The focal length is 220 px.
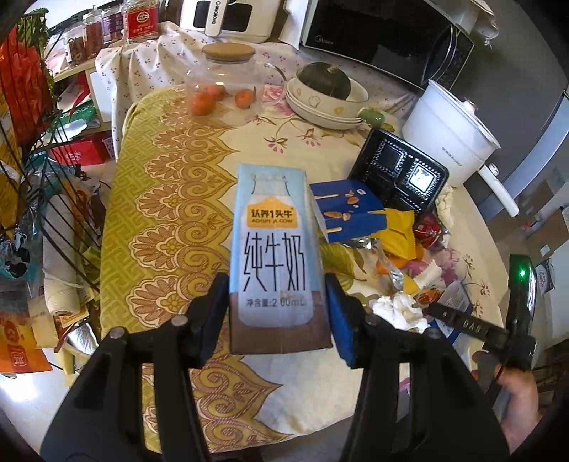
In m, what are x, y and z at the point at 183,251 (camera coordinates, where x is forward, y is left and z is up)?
(0.207, 0.093, -0.028)

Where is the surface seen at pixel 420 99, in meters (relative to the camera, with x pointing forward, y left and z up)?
(0.358, -0.333, 0.284)

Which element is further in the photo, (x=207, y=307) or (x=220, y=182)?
(x=220, y=182)

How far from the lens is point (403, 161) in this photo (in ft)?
0.741

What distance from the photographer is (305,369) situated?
172 millimetres

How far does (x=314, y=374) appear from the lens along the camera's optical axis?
0.171 meters

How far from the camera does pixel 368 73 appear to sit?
412mm

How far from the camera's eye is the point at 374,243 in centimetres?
21.7

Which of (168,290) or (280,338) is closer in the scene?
(280,338)

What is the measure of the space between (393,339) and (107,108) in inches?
26.67

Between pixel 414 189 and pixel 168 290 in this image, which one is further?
pixel 414 189

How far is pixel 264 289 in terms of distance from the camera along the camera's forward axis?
0.310ft

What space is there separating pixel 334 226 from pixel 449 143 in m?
0.359

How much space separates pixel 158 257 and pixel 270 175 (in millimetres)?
147

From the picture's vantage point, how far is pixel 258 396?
0.494 ft

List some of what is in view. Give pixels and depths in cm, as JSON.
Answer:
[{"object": "milk carton", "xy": [277, 259], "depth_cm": 10.3}, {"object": "tablecloth", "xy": [171, 199], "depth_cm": 23.5}]

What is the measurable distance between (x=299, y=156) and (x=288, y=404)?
0.318 metres

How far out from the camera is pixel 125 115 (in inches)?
15.04
